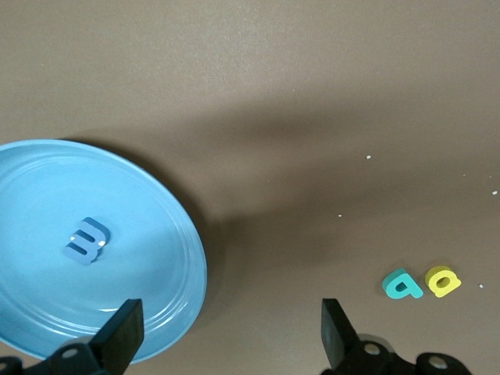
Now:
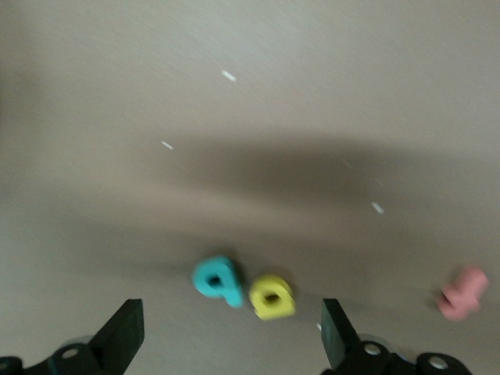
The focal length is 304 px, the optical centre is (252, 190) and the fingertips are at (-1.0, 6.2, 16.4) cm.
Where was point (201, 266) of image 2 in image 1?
[389, 281]
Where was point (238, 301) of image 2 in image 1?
[421, 292]
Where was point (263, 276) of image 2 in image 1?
[430, 269]
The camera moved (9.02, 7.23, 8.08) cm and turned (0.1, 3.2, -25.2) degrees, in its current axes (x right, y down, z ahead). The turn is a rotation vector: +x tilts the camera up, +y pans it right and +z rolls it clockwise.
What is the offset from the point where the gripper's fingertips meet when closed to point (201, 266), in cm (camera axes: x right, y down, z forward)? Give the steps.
In image 1: (389, 281)
Lens distortion: small
Corrected for the turn = (389, 281) rotated by (-0.1, -3.2, 25.2) degrees = (319, 325)
Parallax in x = 319 - 201 = 118 px
Pixels from centre = 319 - 252 = 67 px
Depth = (focal length * move right - pixels from centre * move ahead) / parallax = (304 * 9.02 - 67 * 8.08) / 118 = (2742.08 - 541.36) / 118 = 2200.72 / 118 = 18.7 cm
Right of the camera = (x - centre x) * depth / focal length = (201 - 252) * 18.7 / 304 = -3.1 cm
Down from the camera = (y - centre y) * depth / focal length = (266 - 190) * 18.7 / 304 = 4.7 cm
Offset = (right, down, depth) - fingertips = (-3.1, 4.7, 18.7) - (-1.0, 6.2, 16.4) = (-2.1, -1.5, 2.3) cm
Between the fingers? no
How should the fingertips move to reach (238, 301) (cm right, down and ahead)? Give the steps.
In image 1: (421, 292)
Lens distortion: small
Corrected for the turn = (421, 292) rotated by (-0.1, -3.2, 25.2) degrees = (343, 347)
Parallax in x = 343 - 238 = 105 px
Pixels from centre = 343 - 252 = 91 px
Depth = (focal length * move right - pixels from centre * move ahead) / parallax = (304 * 9.02 - 91 * 8.08) / 105 = (2742.08 - 735.28) / 105 = 2006.8 / 105 = 19.1 cm
Right of the camera = (x - centre x) * depth / focal length = (238 - 252) * 19.1 / 304 = -0.9 cm
Down from the camera = (y - centre y) * depth / focal length = (301 - 190) * 19.1 / 304 = 7.0 cm
Offset = (right, down, depth) - fingertips = (-0.9, 7.0, 19.1) - (-1.0, 6.2, 16.4) = (0.1, 0.8, 2.7) cm
Between the fingers? no
